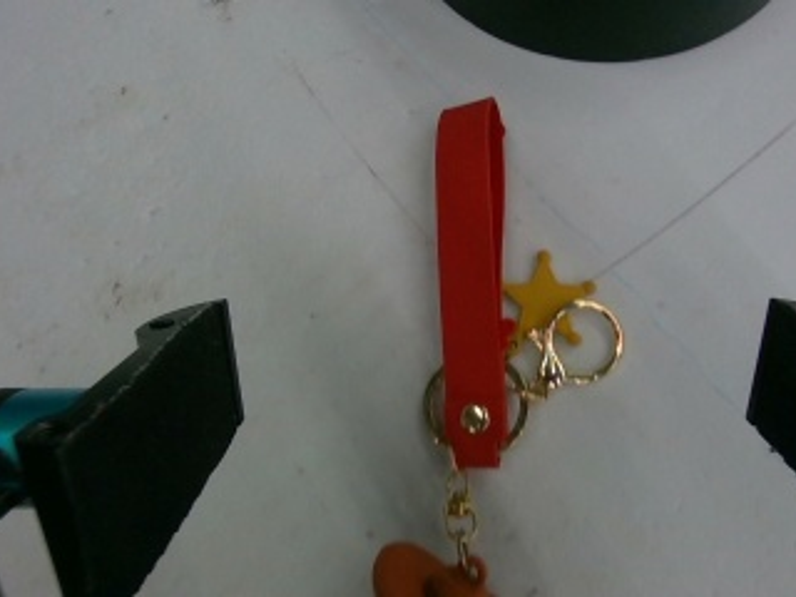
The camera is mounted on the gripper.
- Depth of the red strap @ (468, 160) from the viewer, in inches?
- ~6 inches
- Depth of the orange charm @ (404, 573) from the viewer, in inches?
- ~6 inches
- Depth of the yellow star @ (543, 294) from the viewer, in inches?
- ~6 inches
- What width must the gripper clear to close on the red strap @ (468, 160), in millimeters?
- ~16 millimeters
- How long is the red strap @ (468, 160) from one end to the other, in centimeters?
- ~10 centimeters
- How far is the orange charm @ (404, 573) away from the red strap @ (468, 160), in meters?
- ~0.11 meters
